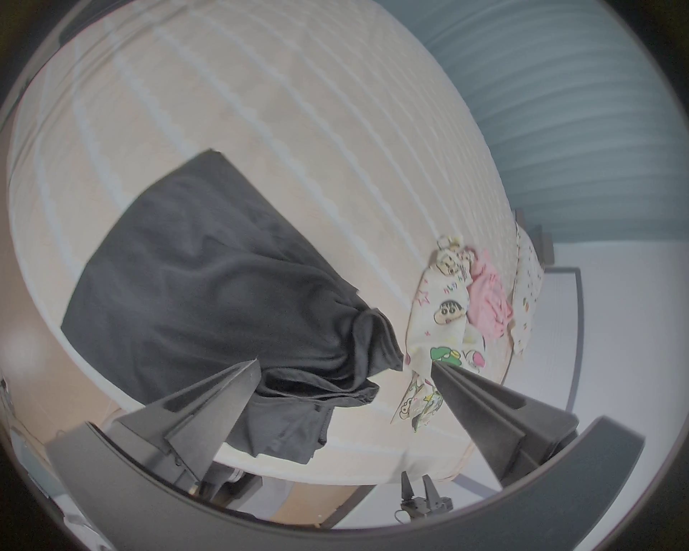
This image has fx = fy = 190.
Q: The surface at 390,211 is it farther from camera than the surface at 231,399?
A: Yes.
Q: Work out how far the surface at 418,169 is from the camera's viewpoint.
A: About 12 inches.
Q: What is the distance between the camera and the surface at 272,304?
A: About 6 inches.
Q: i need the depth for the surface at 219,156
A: About 5 inches.
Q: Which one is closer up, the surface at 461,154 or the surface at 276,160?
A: The surface at 276,160.
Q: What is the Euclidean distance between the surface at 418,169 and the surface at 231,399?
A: About 15 inches.
